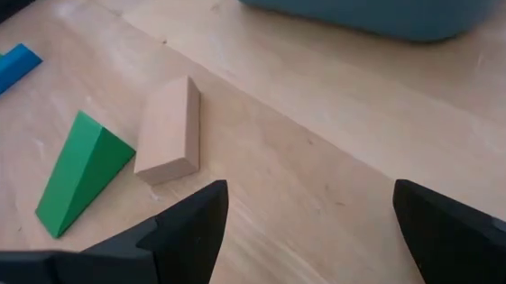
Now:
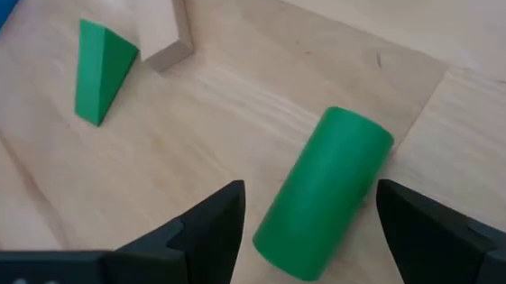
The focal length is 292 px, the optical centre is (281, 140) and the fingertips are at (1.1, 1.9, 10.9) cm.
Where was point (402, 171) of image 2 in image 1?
out of view
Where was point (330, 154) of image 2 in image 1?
out of view
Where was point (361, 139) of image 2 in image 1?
out of view
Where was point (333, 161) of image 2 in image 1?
out of view
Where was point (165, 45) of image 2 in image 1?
[165, 161]
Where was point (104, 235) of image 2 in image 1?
out of view
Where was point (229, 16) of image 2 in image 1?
[247, 137]
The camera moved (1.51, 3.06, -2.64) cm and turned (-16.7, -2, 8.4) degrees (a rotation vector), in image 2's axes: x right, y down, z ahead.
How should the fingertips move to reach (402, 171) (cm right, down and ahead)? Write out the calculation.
In image 1: out of view, so can't triangulate
Estimated depth ≈ 11.7 cm
Right of the camera = (x - centre x) · depth / focal length = (402 - 281) · 11.7 / 292 = 4.8 cm
Down from the camera = (y - centre y) · depth / focal length = (171 - 140) · 11.7 / 292 = 1.2 cm
Offset = (right, down, depth) - fingertips = (4.8, 1.2, 11.7) - (1.1, 1.9, 10.9) = (3.7, -0.7, 0.8) cm
If I closed now, would that point be between the fingertips? maybe
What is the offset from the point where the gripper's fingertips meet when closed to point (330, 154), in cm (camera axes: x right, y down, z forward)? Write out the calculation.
In image 1: out of view, so can't triangulate
Estimated depth ≈ 10.0 cm
Right of the camera = (x - centre x) · depth / focal length = (330 - 281) · 10.0 / 292 = 1.7 cm
Down from the camera = (y - centre y) · depth / focal length = (154 - 140) · 10.0 / 292 = 0.5 cm
Offset = (right, down, depth) - fingertips = (1.7, 0.5, 10.0) - (1.1, 1.9, 10.9) = (0.6, -1.4, -0.9) cm
If I closed now, would that point be between the fingertips? maybe
